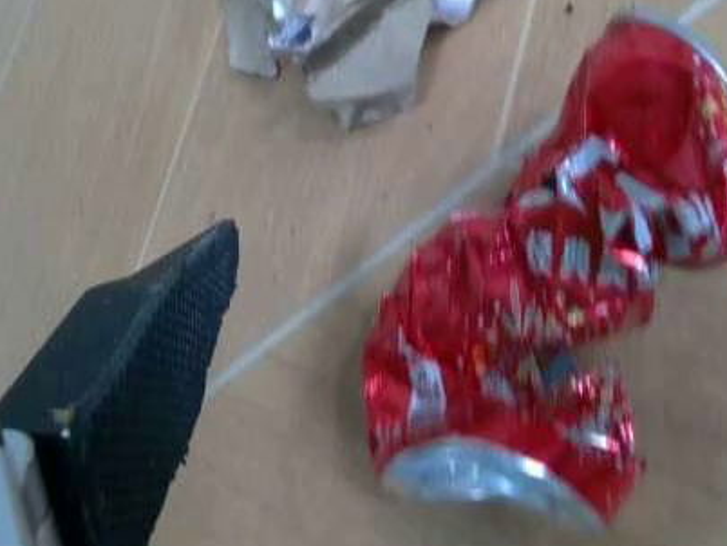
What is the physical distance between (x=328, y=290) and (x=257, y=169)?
0.056 meters

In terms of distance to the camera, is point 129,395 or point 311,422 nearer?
point 129,395

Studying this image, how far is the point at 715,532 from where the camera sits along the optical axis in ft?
0.492

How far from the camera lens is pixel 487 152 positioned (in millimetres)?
201

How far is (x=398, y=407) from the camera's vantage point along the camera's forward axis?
0.160 metres

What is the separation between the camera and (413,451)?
6.16 inches

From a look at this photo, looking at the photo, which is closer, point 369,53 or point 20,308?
point 369,53

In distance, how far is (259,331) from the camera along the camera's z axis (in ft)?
0.760

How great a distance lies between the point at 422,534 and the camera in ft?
0.616

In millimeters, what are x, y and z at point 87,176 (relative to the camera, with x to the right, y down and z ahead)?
(-133, -36, 297)

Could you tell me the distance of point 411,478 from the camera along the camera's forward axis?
6.16 inches

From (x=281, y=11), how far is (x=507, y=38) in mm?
82

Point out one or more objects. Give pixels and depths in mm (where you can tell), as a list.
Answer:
- tan herringbone wood-look floor (17, 118): 334 mm
- crushed red aluminium can (568, 291)

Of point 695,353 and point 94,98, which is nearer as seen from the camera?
point 695,353

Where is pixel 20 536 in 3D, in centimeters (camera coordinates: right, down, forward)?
(-3.6, 2.1, 6.7)

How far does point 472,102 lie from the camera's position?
0.208m

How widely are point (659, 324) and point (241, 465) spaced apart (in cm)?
15.0

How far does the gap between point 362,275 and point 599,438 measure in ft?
0.325
